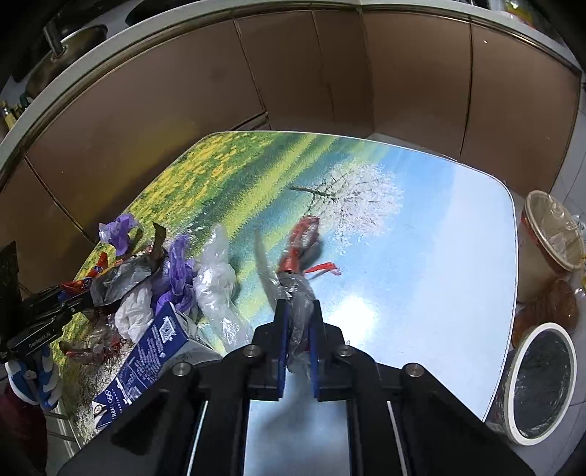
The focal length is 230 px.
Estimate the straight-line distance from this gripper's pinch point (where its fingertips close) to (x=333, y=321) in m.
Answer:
0.04

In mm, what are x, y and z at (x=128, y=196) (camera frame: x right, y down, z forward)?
(-390, -124, 401)

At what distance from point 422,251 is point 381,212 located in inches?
2.18

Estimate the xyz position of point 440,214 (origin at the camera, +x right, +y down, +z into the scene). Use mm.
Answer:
(136, -34, 183)

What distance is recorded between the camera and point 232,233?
230 mm

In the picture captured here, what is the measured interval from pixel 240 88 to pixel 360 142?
15.56 inches

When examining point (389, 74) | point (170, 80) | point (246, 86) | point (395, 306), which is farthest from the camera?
point (389, 74)

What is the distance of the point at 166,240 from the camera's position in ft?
0.83

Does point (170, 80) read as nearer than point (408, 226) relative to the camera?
No

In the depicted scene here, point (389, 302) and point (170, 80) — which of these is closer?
point (389, 302)

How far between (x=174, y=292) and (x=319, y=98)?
0.76m

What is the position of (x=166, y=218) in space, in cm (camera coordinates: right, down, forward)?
(-18.8, -4.5, 28.3)

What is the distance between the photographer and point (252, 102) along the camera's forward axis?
504 millimetres

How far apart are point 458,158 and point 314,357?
41.19 inches

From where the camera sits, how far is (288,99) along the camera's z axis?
1.890ft

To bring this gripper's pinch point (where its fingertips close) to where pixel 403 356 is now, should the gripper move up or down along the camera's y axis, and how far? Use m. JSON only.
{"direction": "down", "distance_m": 0.034}

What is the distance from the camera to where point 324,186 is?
0.786 ft

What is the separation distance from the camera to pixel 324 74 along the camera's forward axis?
601 millimetres

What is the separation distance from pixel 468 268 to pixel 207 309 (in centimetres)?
20.9

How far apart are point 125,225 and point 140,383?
0.19 m

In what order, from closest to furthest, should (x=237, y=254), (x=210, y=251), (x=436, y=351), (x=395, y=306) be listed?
1. (x=436, y=351)
2. (x=395, y=306)
3. (x=210, y=251)
4. (x=237, y=254)

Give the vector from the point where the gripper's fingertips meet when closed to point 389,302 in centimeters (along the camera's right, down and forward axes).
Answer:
(6.5, 0.2, 2.2)

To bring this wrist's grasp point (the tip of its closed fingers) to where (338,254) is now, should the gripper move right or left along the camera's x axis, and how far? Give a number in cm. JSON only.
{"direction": "right", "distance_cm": 3.2}

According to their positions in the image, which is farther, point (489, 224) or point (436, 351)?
point (489, 224)

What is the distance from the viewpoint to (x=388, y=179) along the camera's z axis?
8.86 inches

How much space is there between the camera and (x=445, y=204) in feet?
0.62

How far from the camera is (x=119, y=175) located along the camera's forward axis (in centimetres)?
36.2
